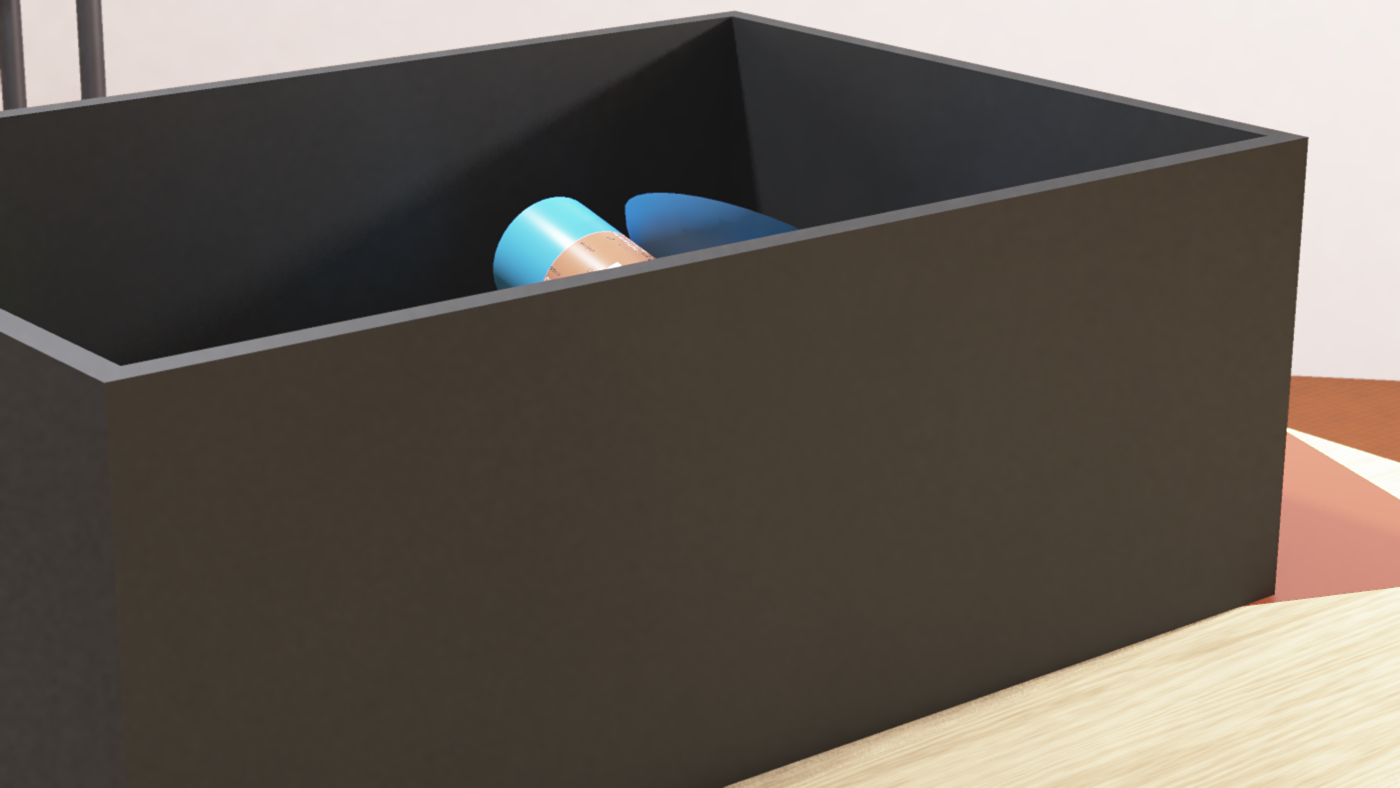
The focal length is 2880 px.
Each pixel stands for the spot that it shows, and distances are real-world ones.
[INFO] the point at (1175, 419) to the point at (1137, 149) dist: 0.15 metres.
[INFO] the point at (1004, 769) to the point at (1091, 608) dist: 0.13 metres.
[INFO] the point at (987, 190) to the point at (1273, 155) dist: 0.20 metres.
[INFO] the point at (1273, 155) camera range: 1.28 metres.
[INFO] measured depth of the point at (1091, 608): 1.27 metres.
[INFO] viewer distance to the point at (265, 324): 1.42 metres.
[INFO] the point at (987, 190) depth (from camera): 1.44 metres.
